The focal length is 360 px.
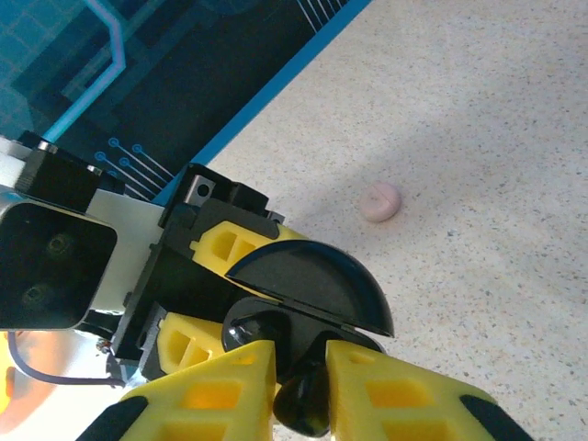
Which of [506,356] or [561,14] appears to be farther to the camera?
[561,14]

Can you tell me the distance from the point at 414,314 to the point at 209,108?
0.58m

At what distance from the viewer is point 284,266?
9.3cm

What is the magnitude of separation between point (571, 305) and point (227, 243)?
0.30m

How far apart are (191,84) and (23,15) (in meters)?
0.26

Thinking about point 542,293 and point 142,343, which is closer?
point 142,343

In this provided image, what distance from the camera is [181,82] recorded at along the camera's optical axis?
0.68 meters

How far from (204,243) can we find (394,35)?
1.950 feet

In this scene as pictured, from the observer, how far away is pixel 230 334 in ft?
0.34

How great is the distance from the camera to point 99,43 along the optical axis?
59.0 cm

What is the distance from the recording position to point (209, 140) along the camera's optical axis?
2.515 ft

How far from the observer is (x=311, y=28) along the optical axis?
0.75m

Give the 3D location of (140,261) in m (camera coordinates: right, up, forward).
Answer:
(-0.070, -0.017, 0.161)

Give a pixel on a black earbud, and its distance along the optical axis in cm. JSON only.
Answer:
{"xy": [303, 409], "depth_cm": 8.4}

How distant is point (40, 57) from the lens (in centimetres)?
56.3

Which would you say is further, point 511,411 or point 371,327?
point 511,411

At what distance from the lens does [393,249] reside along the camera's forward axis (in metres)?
0.40

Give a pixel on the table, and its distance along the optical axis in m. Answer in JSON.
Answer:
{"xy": [496, 303], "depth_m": 0.316}

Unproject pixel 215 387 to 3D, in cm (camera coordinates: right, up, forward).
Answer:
(-1.6, -3.2, 7.1)
